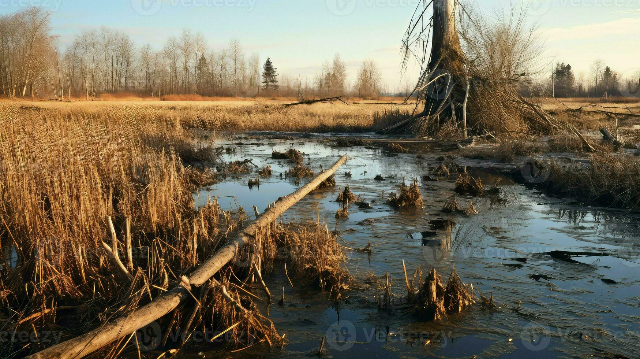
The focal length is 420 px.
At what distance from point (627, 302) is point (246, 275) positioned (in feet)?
11.6

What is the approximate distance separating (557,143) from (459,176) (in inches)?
232

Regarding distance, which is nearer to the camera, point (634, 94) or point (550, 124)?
point (550, 124)

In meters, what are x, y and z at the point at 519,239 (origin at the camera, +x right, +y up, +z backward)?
(2.61, -0.78, -5.56)

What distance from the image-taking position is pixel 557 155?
40.2ft

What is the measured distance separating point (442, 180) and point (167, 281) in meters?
7.47

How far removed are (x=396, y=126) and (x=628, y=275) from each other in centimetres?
1462

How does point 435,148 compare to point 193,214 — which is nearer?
point 193,214

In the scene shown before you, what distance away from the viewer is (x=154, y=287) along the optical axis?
3.62m

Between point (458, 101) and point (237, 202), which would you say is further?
point (458, 101)

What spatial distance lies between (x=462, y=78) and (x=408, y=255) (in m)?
12.1

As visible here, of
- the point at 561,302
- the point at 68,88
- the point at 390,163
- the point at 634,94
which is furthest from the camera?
the point at 68,88

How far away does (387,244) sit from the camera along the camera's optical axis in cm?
530

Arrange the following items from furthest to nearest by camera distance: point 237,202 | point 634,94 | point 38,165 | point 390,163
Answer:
1. point 634,94
2. point 390,163
3. point 237,202
4. point 38,165

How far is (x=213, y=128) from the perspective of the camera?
22.0 meters

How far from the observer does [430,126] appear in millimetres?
16016

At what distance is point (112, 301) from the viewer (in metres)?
3.68

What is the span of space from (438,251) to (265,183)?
17.2ft

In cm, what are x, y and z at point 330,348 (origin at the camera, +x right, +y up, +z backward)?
(8, -124, -311)

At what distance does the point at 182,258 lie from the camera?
13.8 ft

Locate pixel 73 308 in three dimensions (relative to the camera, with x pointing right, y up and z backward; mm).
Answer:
(-2122, -1112, -3652)

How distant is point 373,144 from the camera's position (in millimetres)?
17359

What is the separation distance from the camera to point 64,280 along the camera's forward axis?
12.1ft
